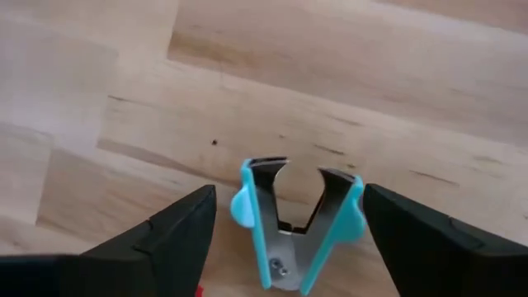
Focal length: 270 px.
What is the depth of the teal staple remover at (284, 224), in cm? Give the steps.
Physical size ≈ 4.5 cm
Edge pixels: (231, 212), (354, 241)
Size in pixels = sqrt((354 - 231)^2 + (241 - 212)^2) = 126 px
Distance = focal length * physical size / size in pixels = 270 * 4.5 / 126 = 9.6 cm
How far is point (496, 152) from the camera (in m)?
0.11
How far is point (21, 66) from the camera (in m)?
0.12
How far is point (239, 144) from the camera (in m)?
0.12
